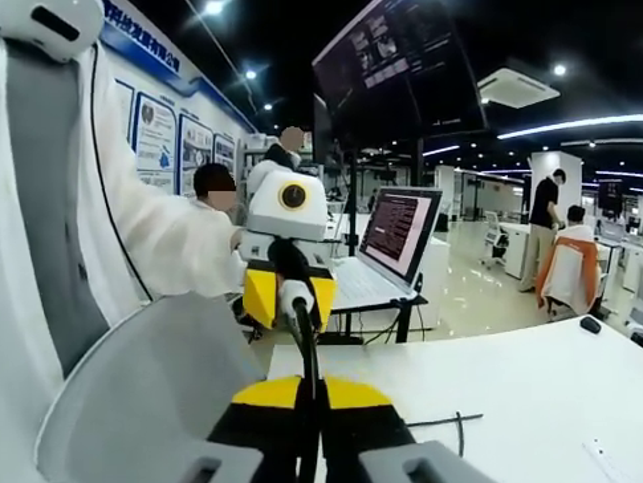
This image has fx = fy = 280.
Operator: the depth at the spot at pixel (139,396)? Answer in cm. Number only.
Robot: 22.7
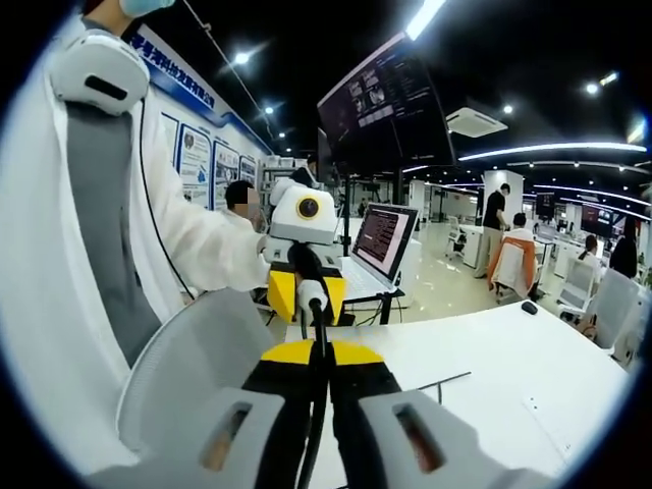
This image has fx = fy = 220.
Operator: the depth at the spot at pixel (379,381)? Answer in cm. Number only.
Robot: 6.7
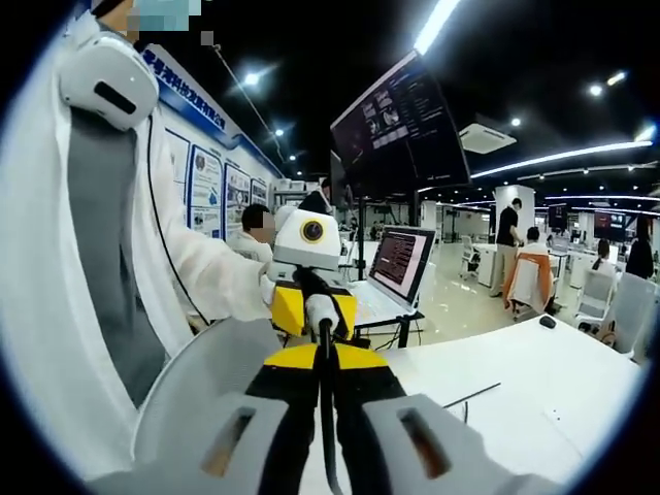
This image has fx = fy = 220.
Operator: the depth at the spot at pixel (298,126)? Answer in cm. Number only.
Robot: 307.8
